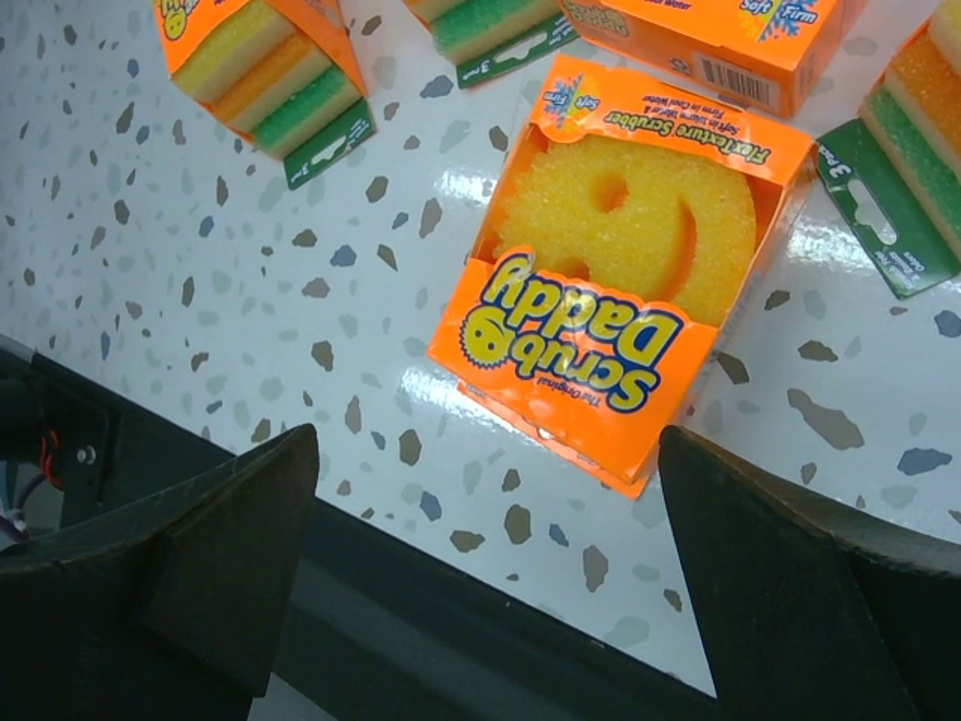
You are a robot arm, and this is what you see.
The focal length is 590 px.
If the gripper travels 5.6 cm the way it's pointing, do its fingertips stop short of the point level with the orange smiley-sponge pack at (646,196)?
Answer: yes
Looking at this photo, which direction (right or left) should the gripper shift to line up with the orange smiley-sponge pack at (646,196)?
Answer: right
is the gripper left of the thick sponge pack at (655,224)?
Answer: yes
